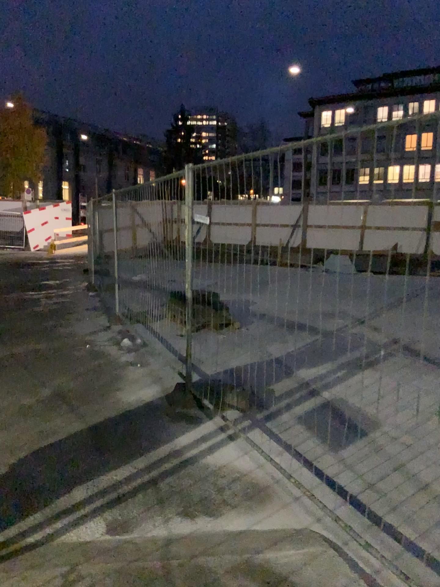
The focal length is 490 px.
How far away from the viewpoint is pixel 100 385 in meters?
4.40

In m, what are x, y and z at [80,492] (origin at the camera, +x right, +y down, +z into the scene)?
(-0.78, 1.16, 2.74)

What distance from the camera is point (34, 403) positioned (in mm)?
4004

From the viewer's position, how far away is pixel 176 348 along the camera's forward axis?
4.44 meters

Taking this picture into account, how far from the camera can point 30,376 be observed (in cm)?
465

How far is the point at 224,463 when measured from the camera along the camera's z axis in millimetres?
3082

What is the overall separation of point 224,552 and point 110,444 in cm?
133

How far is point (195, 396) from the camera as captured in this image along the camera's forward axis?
4.00 meters

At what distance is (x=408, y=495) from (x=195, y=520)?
1221 mm

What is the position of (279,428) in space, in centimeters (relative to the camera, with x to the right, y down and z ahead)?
(44, 104, 358)

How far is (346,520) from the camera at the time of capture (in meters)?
2.47

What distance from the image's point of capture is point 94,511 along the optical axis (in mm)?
2574

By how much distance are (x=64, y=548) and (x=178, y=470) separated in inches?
34.4

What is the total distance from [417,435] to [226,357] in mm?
1474

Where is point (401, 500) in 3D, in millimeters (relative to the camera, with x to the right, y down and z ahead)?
(1012, 1183, 2709)

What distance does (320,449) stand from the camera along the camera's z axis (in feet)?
10.9

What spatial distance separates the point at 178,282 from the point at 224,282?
1.23 metres
